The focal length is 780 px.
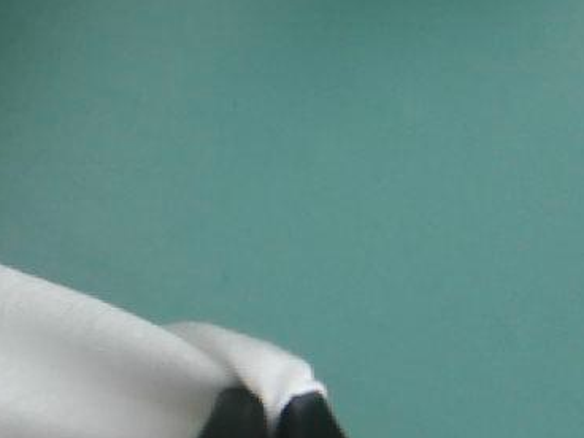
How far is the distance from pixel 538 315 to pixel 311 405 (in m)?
0.218

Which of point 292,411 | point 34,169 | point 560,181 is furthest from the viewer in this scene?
point 560,181

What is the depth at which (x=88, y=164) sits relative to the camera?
0.847 ft

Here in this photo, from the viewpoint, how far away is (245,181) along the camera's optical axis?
276 millimetres

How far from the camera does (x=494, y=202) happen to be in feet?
1.020

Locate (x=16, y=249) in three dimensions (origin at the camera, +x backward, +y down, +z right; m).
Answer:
(-0.246, 0.010, -0.087)

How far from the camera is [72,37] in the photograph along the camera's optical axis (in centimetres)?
26.3

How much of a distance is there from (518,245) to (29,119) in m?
0.188

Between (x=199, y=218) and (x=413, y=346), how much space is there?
92 millimetres

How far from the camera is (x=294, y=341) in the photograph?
0.895 ft

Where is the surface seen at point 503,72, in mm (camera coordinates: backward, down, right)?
(-323, -59, 85)

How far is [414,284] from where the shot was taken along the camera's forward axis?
0.960 feet

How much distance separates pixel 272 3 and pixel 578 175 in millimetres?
143

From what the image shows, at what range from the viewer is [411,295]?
291 millimetres

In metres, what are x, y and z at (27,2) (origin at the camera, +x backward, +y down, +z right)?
(-0.260, -0.072, -0.088)

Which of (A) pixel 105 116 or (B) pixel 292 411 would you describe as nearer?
(B) pixel 292 411

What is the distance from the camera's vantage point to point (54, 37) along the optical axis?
0.261 m

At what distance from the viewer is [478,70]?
319mm

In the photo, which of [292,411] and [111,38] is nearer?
[292,411]

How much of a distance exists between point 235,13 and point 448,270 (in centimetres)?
12.4

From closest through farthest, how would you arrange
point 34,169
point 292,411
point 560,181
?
point 292,411
point 34,169
point 560,181

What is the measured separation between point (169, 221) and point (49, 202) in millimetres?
39

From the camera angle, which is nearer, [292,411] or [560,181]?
[292,411]
